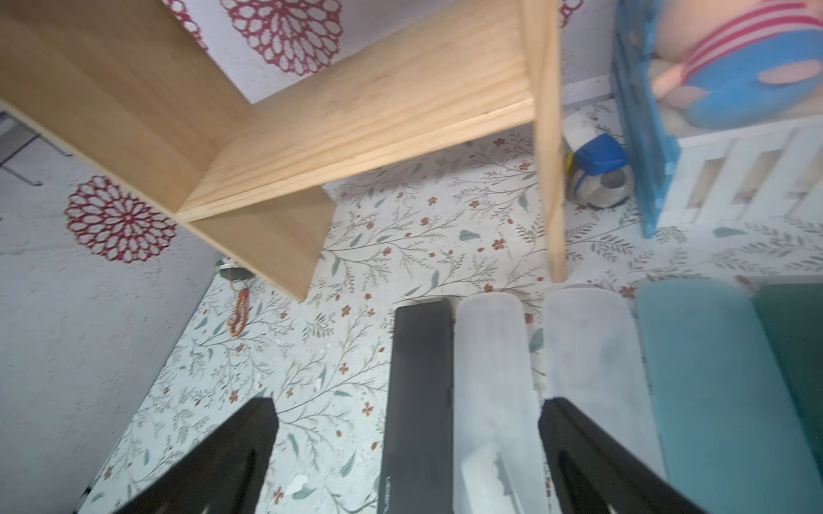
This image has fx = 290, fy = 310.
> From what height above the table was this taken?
Around 318 millimeters.
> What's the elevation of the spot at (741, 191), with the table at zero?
Around 41 millimeters.
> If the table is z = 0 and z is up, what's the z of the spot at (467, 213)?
Around 0 millimeters.
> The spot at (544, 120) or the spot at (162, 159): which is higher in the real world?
The spot at (162, 159).
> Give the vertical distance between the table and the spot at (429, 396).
Around 18 millimeters.
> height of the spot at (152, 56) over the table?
Around 316 millimeters.
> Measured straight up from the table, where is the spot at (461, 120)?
Around 213 millimeters.
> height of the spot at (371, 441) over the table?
Around 0 millimeters.
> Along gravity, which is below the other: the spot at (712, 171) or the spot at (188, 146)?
The spot at (712, 171).
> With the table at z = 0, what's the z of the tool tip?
Around 221 millimeters.
